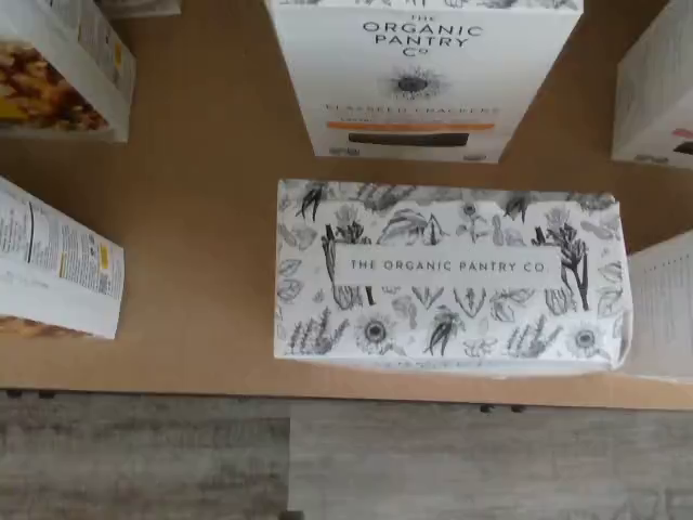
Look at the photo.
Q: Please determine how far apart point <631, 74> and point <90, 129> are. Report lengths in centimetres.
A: 34
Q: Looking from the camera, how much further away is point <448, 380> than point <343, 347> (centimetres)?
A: 18
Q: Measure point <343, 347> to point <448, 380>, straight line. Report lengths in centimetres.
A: 19
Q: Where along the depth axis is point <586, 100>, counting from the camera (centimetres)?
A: 44
